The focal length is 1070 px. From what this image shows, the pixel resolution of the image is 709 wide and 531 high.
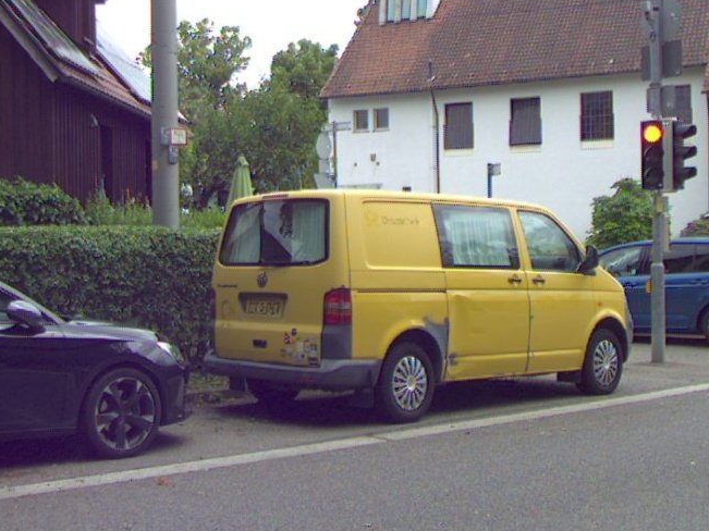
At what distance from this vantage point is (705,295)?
57.2 ft

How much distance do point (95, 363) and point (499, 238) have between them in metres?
4.50

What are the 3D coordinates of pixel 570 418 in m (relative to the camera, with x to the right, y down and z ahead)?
(1.75, 1.22, 9.34)

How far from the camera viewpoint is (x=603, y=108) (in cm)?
5183

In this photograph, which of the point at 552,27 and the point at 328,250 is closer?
the point at 328,250

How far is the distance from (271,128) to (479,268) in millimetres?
12445

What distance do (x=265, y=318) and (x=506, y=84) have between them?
45531mm

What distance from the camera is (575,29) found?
5338 cm

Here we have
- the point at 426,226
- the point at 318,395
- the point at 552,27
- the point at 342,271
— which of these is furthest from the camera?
the point at 552,27

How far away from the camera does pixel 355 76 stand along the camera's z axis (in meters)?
55.9

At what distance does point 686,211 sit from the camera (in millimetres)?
45213

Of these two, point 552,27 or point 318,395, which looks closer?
point 318,395

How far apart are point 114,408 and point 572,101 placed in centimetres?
4689

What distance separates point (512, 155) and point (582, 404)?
43932 millimetres

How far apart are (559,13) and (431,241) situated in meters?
47.5

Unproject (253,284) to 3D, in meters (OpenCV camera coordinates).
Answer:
(-0.90, 0.16, 9.41)

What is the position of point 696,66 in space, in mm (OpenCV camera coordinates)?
(14779, -8456, 49965)

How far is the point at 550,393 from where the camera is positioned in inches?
423

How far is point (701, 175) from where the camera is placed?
164 ft

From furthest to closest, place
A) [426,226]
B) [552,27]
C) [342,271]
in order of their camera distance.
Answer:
[552,27], [426,226], [342,271]

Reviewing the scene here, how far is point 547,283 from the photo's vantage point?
430 inches

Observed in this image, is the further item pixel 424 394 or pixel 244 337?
pixel 424 394

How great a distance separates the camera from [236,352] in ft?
31.4
